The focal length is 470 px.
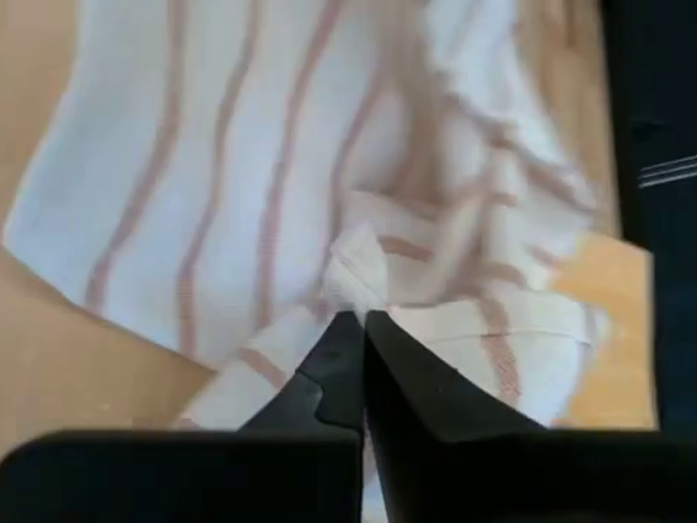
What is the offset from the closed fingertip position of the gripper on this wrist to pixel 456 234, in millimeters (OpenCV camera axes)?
(36, -29, 65)

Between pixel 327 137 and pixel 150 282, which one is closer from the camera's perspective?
pixel 150 282

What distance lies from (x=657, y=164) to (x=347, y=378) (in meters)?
1.605

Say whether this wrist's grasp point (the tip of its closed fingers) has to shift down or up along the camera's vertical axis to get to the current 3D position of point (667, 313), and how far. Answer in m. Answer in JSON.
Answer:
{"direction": "down", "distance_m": 0.125}

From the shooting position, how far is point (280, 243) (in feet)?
0.647

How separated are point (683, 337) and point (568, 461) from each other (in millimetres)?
1584

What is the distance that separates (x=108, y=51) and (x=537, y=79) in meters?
0.367

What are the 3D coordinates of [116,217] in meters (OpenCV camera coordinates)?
(-0.080, -0.015, 0.157)

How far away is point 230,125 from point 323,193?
4.8 cm

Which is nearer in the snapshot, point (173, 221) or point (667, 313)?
point (173, 221)

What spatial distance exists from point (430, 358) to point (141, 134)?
0.455 feet

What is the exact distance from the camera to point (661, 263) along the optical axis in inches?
54.12

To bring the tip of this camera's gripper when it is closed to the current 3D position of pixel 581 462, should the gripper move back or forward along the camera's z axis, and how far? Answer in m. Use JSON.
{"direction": "back", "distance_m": 0.074}

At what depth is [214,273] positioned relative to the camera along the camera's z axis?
18.0cm

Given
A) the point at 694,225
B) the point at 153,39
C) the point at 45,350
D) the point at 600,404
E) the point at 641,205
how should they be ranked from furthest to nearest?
the point at 694,225
the point at 641,205
the point at 600,404
the point at 153,39
the point at 45,350

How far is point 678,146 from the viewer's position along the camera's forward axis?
1.354 meters

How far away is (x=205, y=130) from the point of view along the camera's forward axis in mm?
185

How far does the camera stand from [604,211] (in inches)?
19.14

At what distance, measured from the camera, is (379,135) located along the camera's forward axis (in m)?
0.213

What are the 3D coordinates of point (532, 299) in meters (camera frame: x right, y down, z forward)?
(0.052, 0.011, 0.138)

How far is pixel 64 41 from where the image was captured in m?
0.152

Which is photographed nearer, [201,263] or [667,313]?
[201,263]

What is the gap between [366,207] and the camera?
205 millimetres

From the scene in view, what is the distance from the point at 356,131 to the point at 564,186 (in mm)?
89

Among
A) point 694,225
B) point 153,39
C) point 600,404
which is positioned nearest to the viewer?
point 153,39

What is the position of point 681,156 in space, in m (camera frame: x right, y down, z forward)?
(0.914, -0.289, 1.348)

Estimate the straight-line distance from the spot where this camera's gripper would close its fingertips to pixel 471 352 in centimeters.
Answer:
3.5
